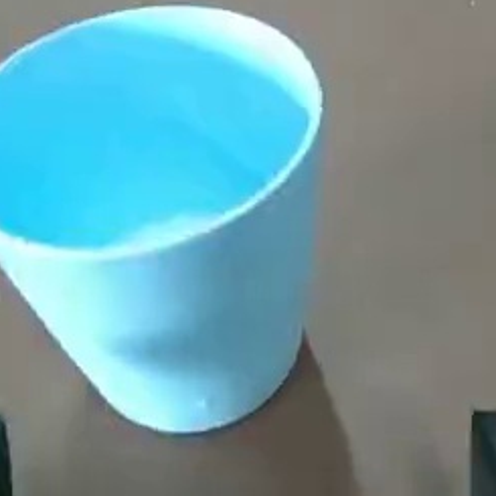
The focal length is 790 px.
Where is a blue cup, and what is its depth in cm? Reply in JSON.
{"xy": [128, 164], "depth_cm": 20.1}
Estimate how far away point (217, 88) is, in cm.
18.6
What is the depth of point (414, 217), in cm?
24.2
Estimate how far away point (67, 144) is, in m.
0.188
